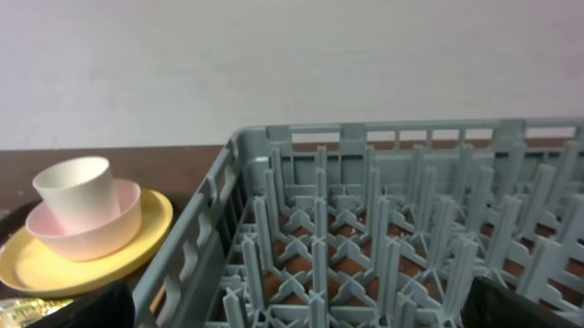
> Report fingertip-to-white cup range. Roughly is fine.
367 mm
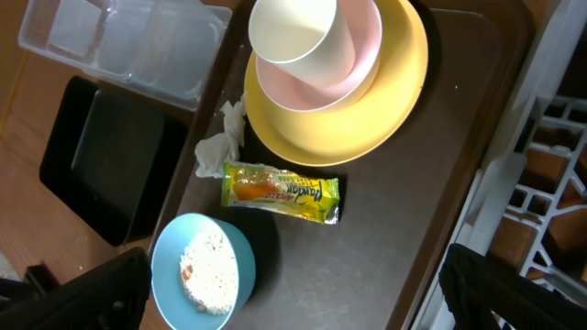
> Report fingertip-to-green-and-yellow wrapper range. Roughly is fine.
217 mm
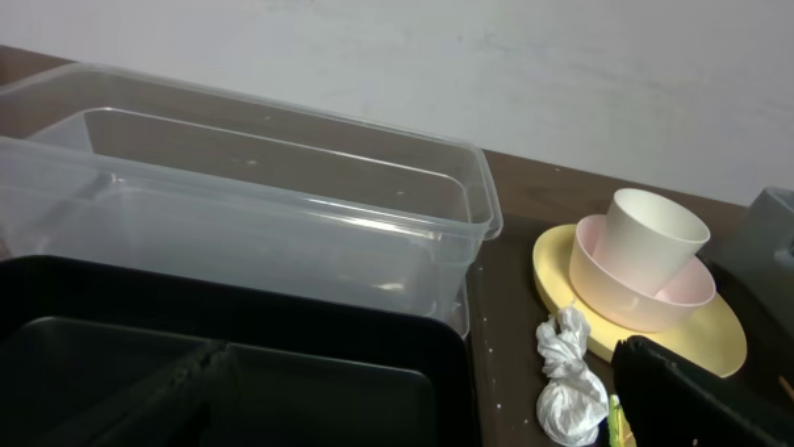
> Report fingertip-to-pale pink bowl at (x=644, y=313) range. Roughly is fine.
301 mm
